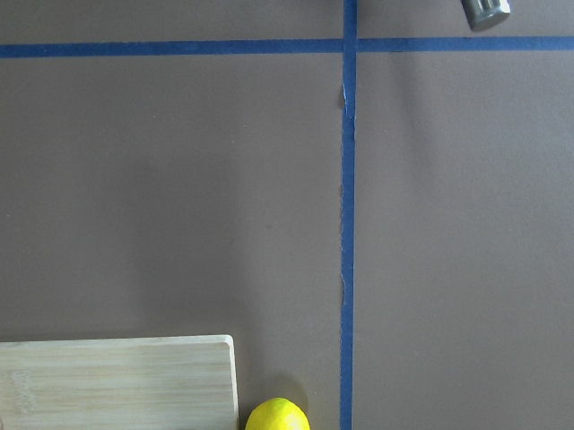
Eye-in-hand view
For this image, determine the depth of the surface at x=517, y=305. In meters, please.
approx. 0.340 meters

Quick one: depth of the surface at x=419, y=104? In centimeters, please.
approx. 32.3 centimeters

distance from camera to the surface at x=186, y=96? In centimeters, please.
approx. 32.4 centimeters

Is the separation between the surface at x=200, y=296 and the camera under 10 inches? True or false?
false

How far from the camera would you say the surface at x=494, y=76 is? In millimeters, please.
approx. 320 millimeters

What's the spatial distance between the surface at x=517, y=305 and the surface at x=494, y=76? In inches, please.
approx. 7.3 inches

